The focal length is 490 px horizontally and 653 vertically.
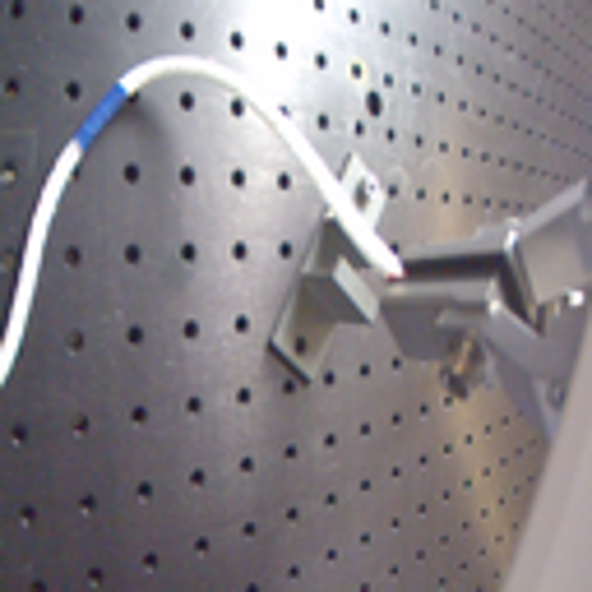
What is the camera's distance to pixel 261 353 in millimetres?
229

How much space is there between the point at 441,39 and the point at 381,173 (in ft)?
0.33

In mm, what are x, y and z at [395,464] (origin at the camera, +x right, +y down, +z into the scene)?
(57, 75, 284)

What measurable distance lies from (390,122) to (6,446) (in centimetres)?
23.6

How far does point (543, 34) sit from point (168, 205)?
38.7cm

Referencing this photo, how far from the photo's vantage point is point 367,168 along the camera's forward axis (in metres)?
0.27

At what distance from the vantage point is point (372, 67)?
0.881 feet

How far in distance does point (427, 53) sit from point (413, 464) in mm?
201

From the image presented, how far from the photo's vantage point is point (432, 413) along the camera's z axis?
0.996 feet

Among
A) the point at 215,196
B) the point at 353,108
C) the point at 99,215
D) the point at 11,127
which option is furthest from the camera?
the point at 353,108

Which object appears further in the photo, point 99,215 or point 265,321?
point 265,321

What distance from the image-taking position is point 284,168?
235mm

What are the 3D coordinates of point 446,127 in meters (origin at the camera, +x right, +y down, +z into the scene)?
(0.098, -0.087, 0.308)

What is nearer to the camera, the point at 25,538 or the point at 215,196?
the point at 25,538

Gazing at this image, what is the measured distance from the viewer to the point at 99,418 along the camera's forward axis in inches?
7.25

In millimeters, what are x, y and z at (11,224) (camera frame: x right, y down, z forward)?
(-110, -22, 162)

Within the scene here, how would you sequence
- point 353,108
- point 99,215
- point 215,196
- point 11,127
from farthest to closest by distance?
point 353,108 > point 215,196 > point 99,215 > point 11,127

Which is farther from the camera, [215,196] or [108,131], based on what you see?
[215,196]

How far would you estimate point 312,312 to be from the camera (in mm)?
242

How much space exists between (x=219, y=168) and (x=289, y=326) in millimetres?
65

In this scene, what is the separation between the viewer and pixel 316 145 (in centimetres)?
24.6

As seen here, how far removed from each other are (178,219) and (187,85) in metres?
0.05

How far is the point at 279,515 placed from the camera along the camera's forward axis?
236 millimetres
